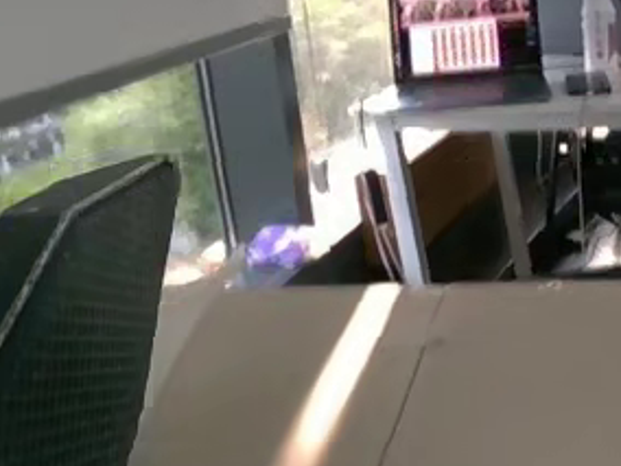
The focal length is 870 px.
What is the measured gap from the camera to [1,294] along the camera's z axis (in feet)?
0.230

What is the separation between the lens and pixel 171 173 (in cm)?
10.3

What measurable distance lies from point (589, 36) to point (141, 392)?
1.544 metres

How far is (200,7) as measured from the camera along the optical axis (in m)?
1.206

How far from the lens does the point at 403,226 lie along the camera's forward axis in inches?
62.61

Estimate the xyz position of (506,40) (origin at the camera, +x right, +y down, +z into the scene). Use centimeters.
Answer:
(36.3, -35.6, 154.7)

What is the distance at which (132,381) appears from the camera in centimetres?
8.8

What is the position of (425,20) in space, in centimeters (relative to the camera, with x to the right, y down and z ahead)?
(21.2, -39.1, 155.2)

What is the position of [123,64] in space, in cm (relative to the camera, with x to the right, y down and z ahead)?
(-22.6, -20.7, 106.4)

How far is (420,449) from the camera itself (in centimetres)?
50.4

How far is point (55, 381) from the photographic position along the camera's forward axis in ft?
0.240

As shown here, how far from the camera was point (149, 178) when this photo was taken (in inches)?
3.78

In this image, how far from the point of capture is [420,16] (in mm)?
1551
